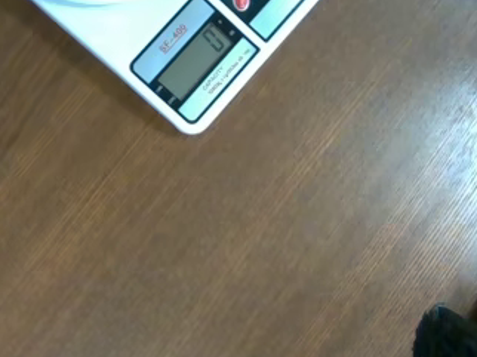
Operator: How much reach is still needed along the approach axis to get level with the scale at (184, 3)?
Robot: About 249 millimetres.
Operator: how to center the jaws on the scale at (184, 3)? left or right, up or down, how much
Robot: You'd go 10 millimetres left and 26 millimetres up.
